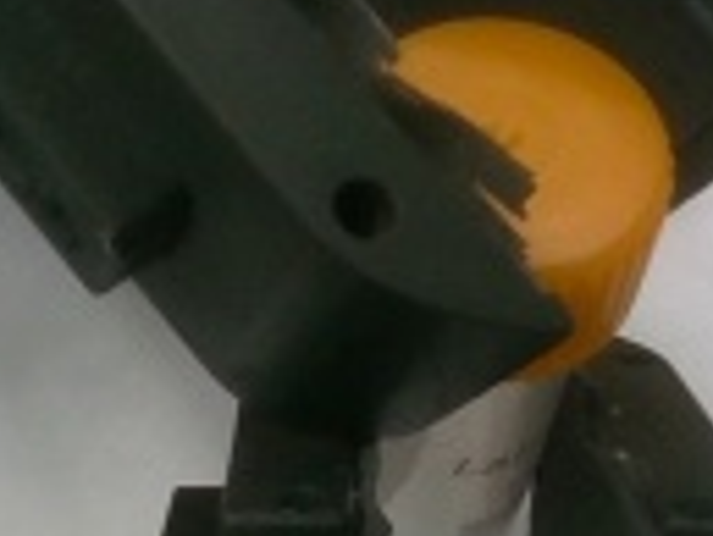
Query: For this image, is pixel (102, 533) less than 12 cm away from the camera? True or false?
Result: False.
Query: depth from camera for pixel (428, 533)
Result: 10.5 cm.
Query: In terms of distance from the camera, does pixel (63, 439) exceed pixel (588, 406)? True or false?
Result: True.
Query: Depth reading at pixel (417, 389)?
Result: 8.0 cm.
